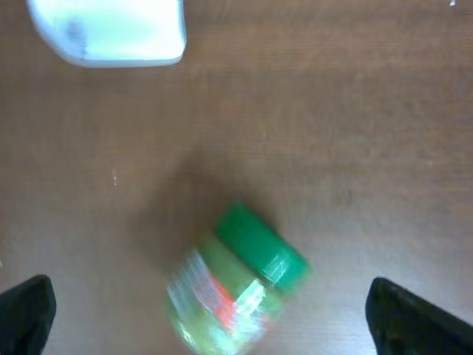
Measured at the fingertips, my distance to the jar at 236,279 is eleven centimetres.
